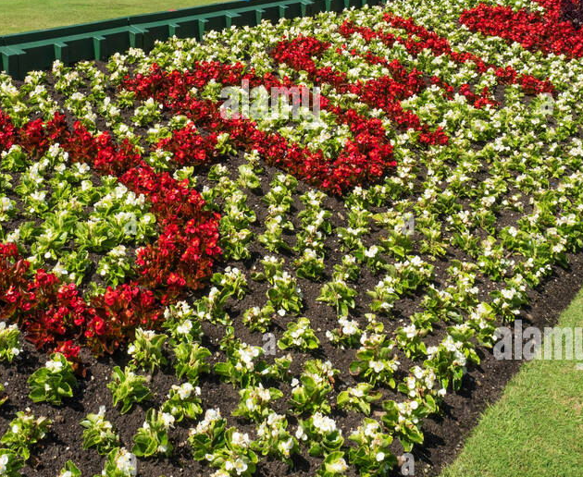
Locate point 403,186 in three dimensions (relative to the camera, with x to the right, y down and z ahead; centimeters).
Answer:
(84, -40, 581)

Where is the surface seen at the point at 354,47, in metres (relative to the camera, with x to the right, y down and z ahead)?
(0.70, -2.10, 8.29)

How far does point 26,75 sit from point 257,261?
3037 mm

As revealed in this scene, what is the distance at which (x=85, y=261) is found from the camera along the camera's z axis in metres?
4.30

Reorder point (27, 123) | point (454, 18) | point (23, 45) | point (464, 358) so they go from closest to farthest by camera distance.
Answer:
point (464, 358) < point (27, 123) < point (23, 45) < point (454, 18)

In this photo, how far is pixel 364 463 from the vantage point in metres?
3.47

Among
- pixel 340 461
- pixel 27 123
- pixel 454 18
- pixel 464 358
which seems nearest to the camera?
pixel 340 461

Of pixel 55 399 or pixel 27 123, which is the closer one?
pixel 55 399

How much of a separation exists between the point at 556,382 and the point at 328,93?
12.1 ft

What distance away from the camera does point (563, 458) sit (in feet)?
12.0

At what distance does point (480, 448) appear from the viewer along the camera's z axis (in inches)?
147

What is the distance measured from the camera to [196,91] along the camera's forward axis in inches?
255

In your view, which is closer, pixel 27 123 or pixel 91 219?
pixel 91 219

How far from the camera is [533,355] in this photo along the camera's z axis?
4454mm

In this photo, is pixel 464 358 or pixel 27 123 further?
pixel 27 123

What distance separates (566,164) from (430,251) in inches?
84.7

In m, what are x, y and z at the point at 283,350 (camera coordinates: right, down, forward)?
(-0.04, 0.58, 4.10)

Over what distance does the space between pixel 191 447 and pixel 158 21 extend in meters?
5.42

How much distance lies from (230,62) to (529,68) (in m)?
3.50

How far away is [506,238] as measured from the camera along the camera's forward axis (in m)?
5.35

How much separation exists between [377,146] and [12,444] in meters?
3.68

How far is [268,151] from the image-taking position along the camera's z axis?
228 inches

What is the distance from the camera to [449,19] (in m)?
10.0
